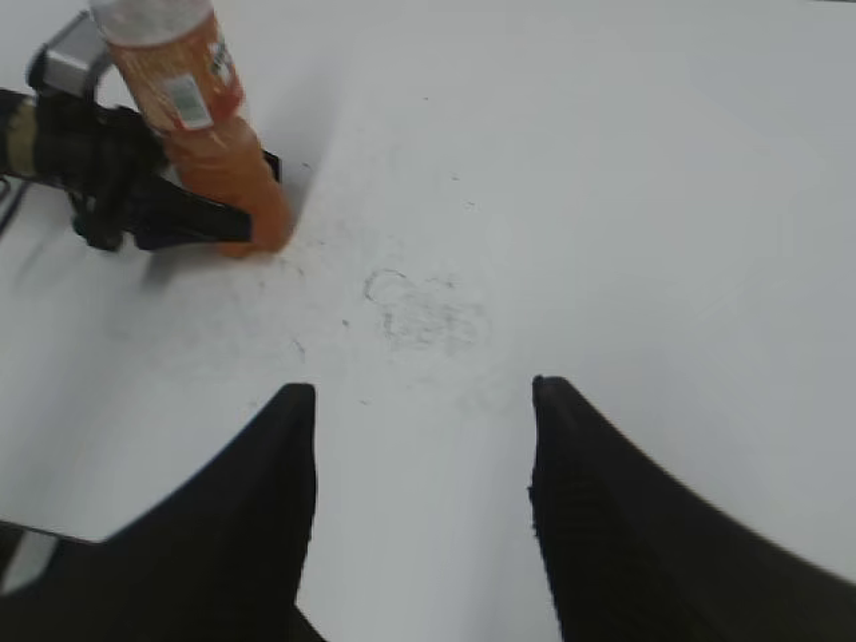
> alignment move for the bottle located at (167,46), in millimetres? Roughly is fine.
left 124; up 50
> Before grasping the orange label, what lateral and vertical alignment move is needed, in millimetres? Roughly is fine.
left 122; up 33
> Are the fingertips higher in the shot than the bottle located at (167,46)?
No
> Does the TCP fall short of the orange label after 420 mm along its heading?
No
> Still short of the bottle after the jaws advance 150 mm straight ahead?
Yes
